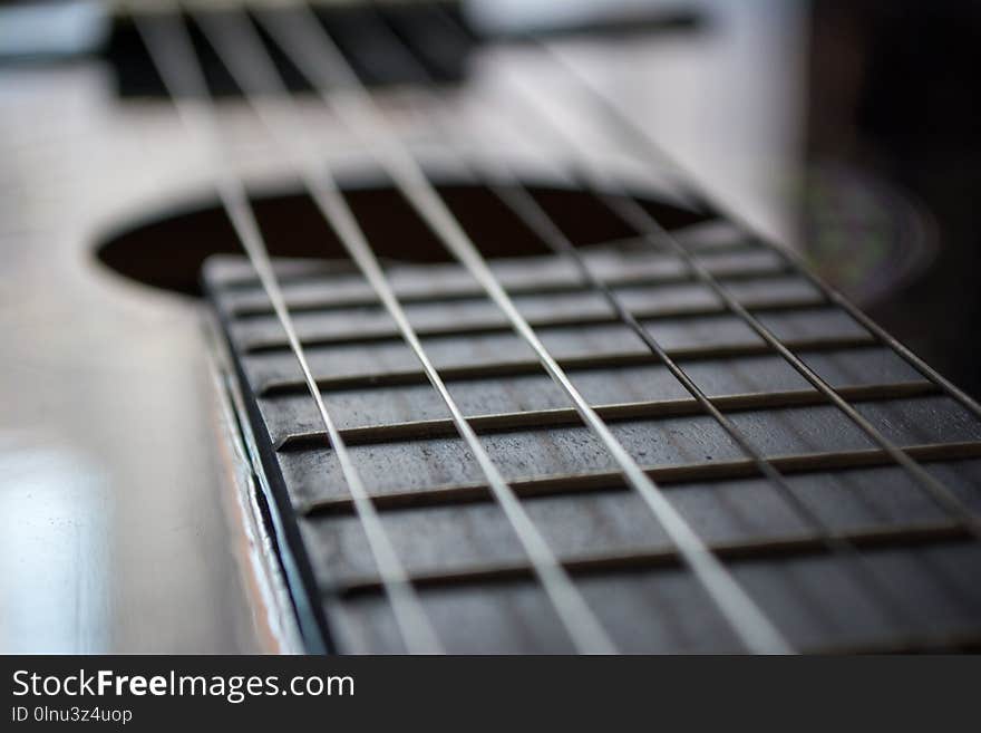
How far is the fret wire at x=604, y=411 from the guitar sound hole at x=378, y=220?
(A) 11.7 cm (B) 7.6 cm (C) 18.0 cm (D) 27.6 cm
B
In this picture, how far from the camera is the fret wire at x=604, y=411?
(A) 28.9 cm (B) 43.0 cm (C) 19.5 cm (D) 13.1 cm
C
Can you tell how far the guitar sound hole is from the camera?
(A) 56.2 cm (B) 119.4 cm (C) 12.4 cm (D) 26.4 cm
D
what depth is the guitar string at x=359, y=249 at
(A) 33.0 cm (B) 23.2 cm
B
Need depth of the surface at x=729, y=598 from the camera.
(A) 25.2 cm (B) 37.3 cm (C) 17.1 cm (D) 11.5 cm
C
